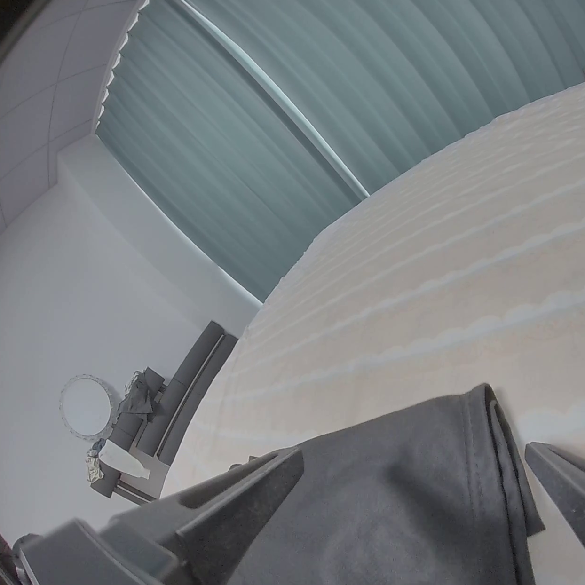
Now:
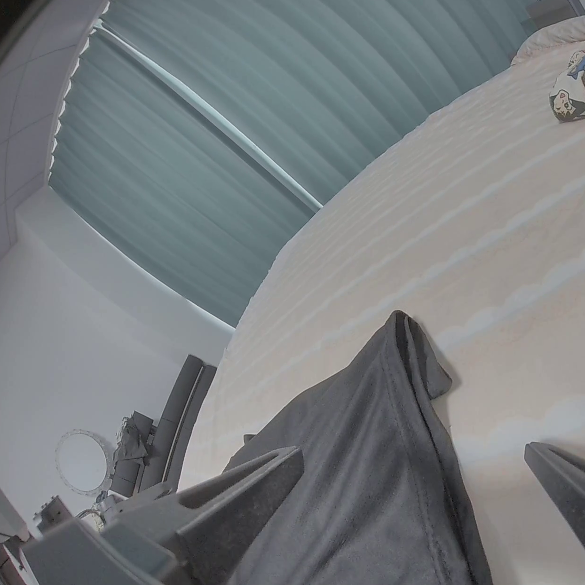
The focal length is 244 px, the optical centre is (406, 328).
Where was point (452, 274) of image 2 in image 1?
[551, 326]
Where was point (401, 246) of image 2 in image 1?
[472, 264]
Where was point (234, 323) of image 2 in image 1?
[261, 298]
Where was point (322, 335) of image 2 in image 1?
[358, 353]
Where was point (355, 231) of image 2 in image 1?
[408, 230]
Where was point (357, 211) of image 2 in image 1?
[411, 207]
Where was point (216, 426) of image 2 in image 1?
[222, 412]
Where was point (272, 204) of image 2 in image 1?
[317, 185]
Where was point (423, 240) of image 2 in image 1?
[504, 262]
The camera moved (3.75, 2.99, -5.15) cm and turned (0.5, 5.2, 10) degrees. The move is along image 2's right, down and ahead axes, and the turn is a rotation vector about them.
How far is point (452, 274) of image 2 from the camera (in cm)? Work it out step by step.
Same point in image 1: (551, 326)
Lens distortion: too large to triangulate
Depth by eye ≈ 19.8 cm
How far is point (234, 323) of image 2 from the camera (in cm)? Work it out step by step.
Same point in image 1: (261, 298)
Lens distortion: too large to triangulate
Depth by eye ≈ 204.9 cm
